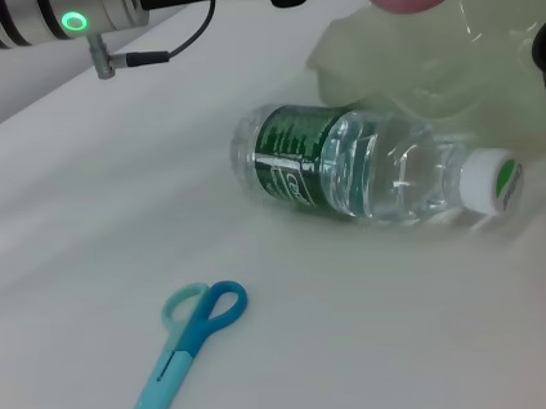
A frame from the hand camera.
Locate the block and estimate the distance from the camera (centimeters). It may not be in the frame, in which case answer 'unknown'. unknown
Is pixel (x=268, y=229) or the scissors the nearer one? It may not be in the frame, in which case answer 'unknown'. scissors
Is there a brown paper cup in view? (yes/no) no
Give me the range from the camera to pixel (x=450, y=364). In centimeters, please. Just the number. 34.2
